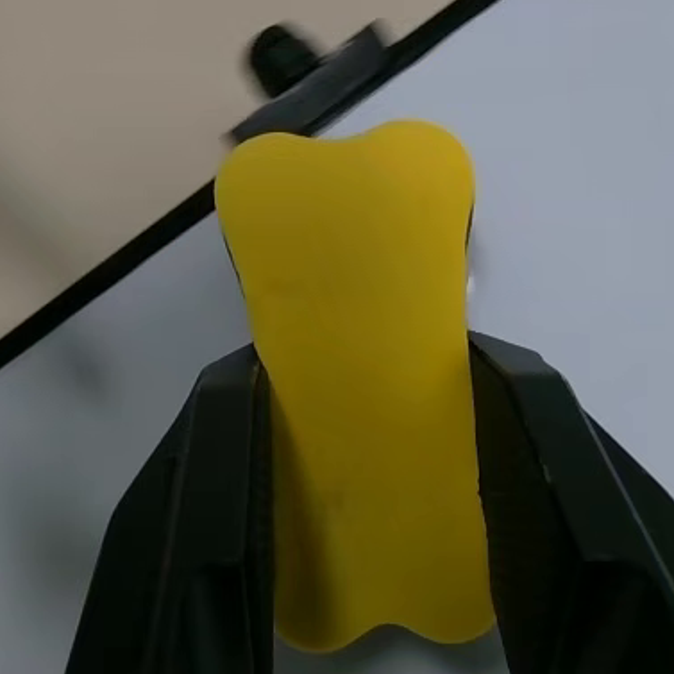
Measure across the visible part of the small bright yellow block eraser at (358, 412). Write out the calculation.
Actual span ≈ 6.5 cm
Endpoints: (342, 139), (371, 628)
Span in the image = √((371 - 342)² + (628 - 139)²) = 490 px
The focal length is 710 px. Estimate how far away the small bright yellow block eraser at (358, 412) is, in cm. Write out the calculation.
Depth = focal length · actual span / span in the image = 710 · 6.5 / 490 = 9.4 cm
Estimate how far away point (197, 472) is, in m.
0.071
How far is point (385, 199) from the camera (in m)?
0.095
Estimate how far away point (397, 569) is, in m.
0.090
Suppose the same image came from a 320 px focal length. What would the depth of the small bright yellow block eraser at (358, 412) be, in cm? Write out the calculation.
Depth = focal length · actual span / span in the image = 320 · 6.5 / 490 = 4.2 cm
